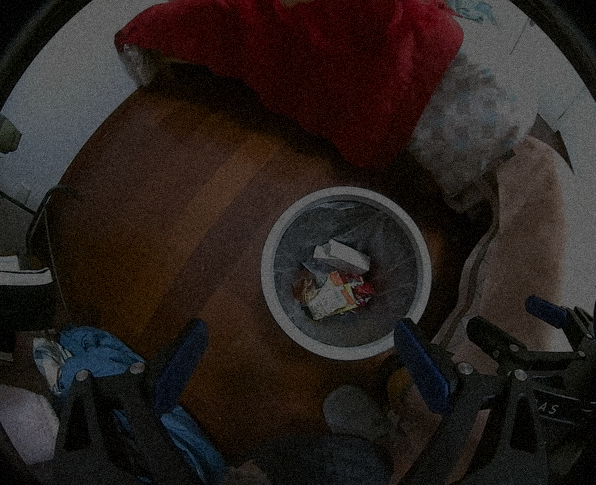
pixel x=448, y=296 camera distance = 0.563 meters.
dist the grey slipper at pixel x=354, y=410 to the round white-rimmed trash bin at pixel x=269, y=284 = 0.386 meters.
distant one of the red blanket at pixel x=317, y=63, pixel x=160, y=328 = Pixel x=160, y=328.
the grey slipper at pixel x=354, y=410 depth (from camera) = 0.429 meters.
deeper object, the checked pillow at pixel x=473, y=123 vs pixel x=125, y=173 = Pixel x=125, y=173.
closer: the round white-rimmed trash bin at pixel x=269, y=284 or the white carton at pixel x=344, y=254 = The round white-rimmed trash bin.
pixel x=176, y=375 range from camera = 0.074 meters.
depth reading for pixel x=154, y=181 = 0.667 meters.
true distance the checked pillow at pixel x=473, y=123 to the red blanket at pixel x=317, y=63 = 0.355 meters.
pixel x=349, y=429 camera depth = 0.409 meters.
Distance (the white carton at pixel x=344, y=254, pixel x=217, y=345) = 0.396 meters.
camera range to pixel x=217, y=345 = 0.538 meters.
